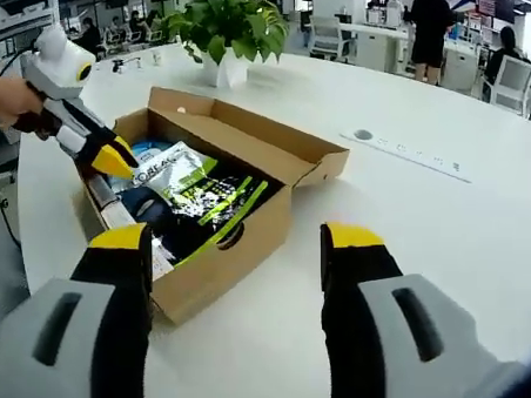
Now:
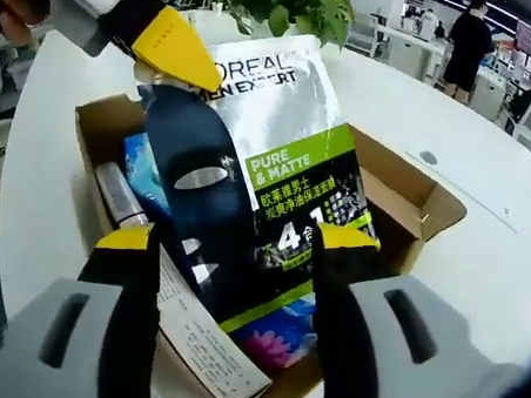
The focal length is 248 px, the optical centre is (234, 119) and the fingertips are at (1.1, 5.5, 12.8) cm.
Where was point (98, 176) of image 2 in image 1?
[88, 185]
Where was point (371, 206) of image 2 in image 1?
[256, 170]
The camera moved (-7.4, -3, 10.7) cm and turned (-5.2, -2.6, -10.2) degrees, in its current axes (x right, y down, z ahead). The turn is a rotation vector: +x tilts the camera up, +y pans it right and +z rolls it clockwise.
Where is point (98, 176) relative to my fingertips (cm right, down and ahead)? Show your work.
Match in image 1: (88, 185)
Lens distortion: significant, but it mostly cancels in the depth
Without the rotation = (88, 185) rotated by (5.2, 2.6, 10.2) degrees = (98, 136)
Shift in y = 136 − 176 = -40 px
Pixels from centre = 136 − 119 = 17 px
Depth = (focal length × move down − pixels from centre × move ahead) ÷ shift = (248 × (-3) − 17 × 10.7) ÷ (-40) = (-744 − 181.9) ÷ (-40) = -925.9 ÷ (-40) = 23.1 cm
Right of the camera ≈ -14.6 cm
Down from the camera ≈ 6.1 cm
Offset = (right, down, depth) − fingertips = (-14.6, 6.1, 23.1) − (1.1, 5.5, 12.8) = (-15.7, 0.6, 10.3) cm
Would the fingertips close on that exact spot? no
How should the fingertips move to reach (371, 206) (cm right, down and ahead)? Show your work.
Match in image 1: (256, 170)
Lens distortion: too large to triangulate
Depth by eye ≈ 14.7 cm
Right of the camera ≈ 9.6 cm
Down from the camera ≈ 6.1 cm
Offset = (right, down, depth) − fingertips = (9.6, 6.1, 14.7) − (1.1, 5.5, 12.8) = (8.5, 0.6, 1.9) cm
Would the fingertips close on that exact spot? no
